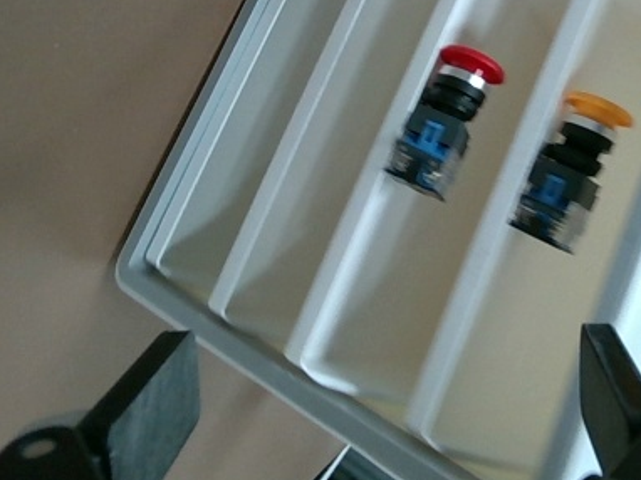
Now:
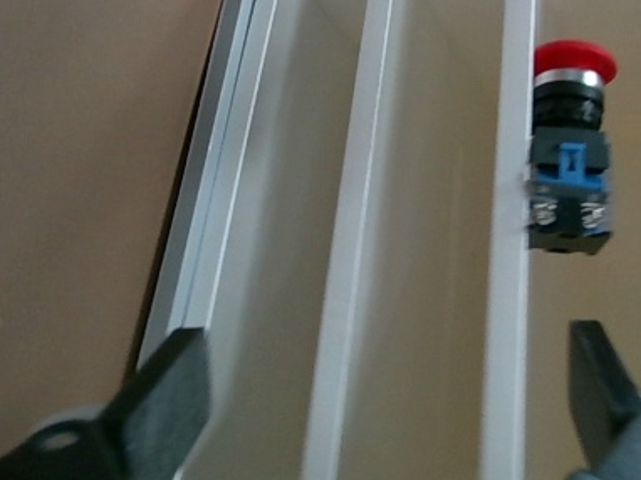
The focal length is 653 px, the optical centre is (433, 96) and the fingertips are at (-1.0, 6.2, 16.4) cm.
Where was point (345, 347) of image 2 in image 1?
[267, 207]
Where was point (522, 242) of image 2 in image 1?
[379, 178]
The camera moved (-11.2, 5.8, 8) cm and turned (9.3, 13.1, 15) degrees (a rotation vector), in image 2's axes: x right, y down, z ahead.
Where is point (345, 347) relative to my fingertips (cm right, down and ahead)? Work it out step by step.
Match in image 1: (267, 207)
Lens distortion: small
Without the rotation = (267, 207) rotated by (-9.3, -13.1, -15) degrees = (139, 401)
Parallax in x = 139 - 345 = -206 px
Pixels from centre = 139 - 433 = -294 px
Depth = (focal length * move right - pixels from centre * move ahead) / parallax = (653 * (-11.2) - (-294) * 8) / (-206) = (-7313.6 - (-2352)) / (-206) = -4961.6 / (-206) = 24.1 cm
Right of the camera = (x - centre x) * depth / focal length = (345 - 433) * 24.1 / 653 = -3.2 cm
Down from the camera = (y - centre y) * depth / focal length = (347 - 96) * 24.1 / 653 = 9.3 cm
From the fingertips = (right, down, depth) - fingertips = (-3.2, 9.3, 24.1) - (-1.0, 6.2, 16.4) = (-2.2, 3.1, 7.7) cm
Between the fingers? no
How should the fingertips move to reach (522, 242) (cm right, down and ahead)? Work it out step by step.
Match in image 1: (379, 178)
Lens distortion: small
Without the rotation = (379, 178) rotated by (-9.3, -13.1, -15) degrees = (260, 327)
Parallax in x = 260 - 522 = -262 px
Pixels from centre = 260 - 433 = -173 px
Depth = (focal length * move right - pixels from centre * move ahead) / parallax = (653 * (-11.2) - (-173) * 8) / (-262) = (-7313.6 - (-1384)) / (-262) = -5929.6 / (-262) = 22.6 cm
Right of the camera = (x - centre x) * depth / focal length = (522 - 433) * 22.6 / 653 = 3.1 cm
Down from the camera = (y - centre y) * depth / focal length = (242 - 96) * 22.6 / 653 = 5.1 cm
From the fingertips = (right, down, depth) - fingertips = (3.1, 5.1, 22.6) - (-1.0, 6.2, 16.4) = (4.1, -1.1, 6.2) cm
Between the fingers? no
